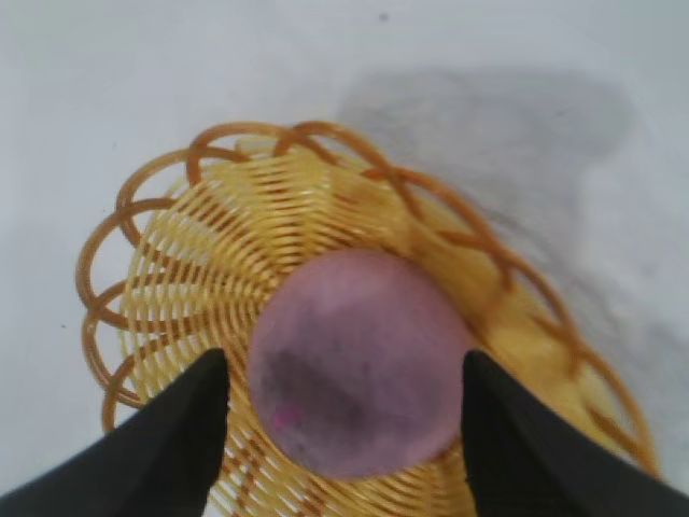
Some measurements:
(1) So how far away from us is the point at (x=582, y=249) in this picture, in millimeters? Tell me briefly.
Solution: Seen from the camera, the point at (x=582, y=249) lies at a depth of 172 mm.
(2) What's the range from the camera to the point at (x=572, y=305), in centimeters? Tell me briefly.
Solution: Seen from the camera, the point at (x=572, y=305) lies at a depth of 17.4 cm.
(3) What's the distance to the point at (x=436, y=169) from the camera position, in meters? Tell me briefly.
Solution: Seen from the camera, the point at (x=436, y=169) lies at a depth of 0.178 m.
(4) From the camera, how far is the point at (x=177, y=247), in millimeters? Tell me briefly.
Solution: The depth of the point at (x=177, y=247) is 180 mm.
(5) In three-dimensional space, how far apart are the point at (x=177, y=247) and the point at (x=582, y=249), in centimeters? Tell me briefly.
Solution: The distance from the point at (x=177, y=247) to the point at (x=582, y=249) is 12.8 cm.
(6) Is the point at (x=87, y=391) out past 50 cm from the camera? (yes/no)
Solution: No.
